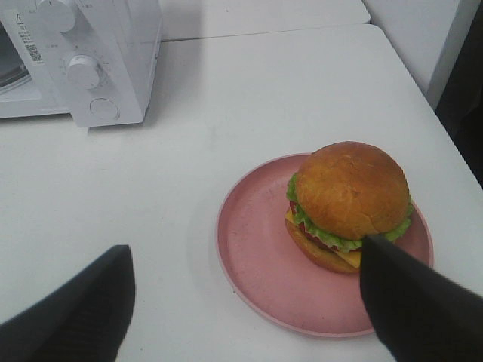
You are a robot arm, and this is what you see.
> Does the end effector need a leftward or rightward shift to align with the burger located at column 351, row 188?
Should be right.
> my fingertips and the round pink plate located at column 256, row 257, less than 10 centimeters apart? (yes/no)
no
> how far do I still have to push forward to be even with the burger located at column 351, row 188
7.8 inches along the approach axis.
